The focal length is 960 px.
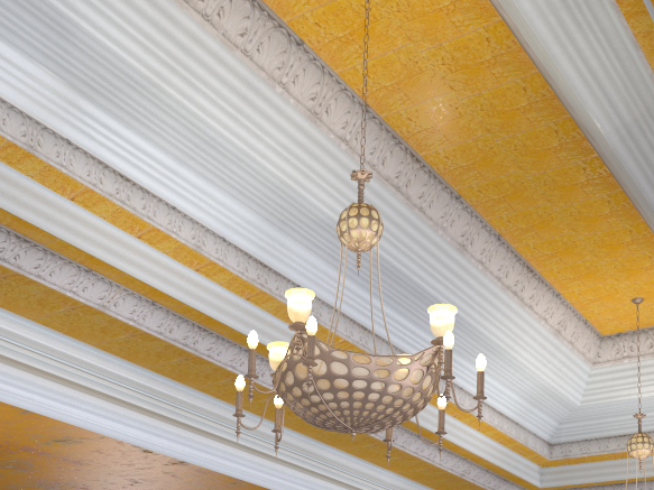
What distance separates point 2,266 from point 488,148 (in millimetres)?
2804

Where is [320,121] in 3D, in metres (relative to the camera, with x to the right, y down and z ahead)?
(-0.04, -0.61, 5.42)

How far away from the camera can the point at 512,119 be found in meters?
5.68

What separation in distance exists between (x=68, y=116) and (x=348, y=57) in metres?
1.43

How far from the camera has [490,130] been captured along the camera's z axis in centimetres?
578

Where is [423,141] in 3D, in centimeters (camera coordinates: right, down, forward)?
(55, -56, 590)

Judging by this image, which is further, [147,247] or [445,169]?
[445,169]

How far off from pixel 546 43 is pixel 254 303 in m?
2.30

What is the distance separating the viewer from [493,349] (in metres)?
7.38

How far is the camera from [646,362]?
26.9ft

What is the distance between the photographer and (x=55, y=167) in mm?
4660

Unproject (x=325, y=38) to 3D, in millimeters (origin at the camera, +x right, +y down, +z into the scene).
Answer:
(-6, -951, 5163)

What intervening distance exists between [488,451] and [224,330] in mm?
3437

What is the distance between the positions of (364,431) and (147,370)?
253 centimetres

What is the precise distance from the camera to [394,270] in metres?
6.25

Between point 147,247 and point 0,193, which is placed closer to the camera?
point 0,193

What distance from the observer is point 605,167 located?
19.9 feet

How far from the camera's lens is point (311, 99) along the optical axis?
210 inches

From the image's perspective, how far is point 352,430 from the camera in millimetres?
3890

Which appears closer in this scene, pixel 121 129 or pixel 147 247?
pixel 121 129

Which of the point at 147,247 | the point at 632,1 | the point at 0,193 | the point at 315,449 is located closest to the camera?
the point at 632,1

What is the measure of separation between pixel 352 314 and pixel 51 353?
6.58 ft

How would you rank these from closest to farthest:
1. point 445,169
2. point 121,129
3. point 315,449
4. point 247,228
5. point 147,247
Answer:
point 121,129
point 147,247
point 247,228
point 445,169
point 315,449
